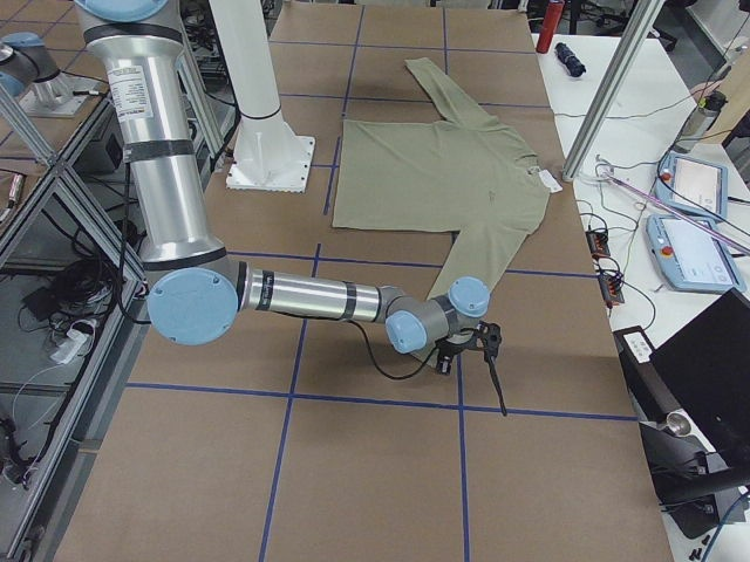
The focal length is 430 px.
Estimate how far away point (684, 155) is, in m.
1.643
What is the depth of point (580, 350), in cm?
108.9
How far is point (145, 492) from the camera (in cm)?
90.6
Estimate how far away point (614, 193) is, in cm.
155.9
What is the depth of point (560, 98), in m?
1.889
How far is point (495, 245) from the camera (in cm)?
127.8
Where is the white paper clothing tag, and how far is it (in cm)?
(547, 178), 144.5 cm
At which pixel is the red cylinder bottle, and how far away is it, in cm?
(552, 18), 197.9 cm
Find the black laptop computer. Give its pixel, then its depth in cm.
(700, 368), 88.3 cm
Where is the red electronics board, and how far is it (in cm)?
(597, 240), 137.8 cm
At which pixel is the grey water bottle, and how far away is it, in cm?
(709, 107), 154.7 cm
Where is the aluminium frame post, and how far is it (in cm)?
(642, 21), 102.3 cm
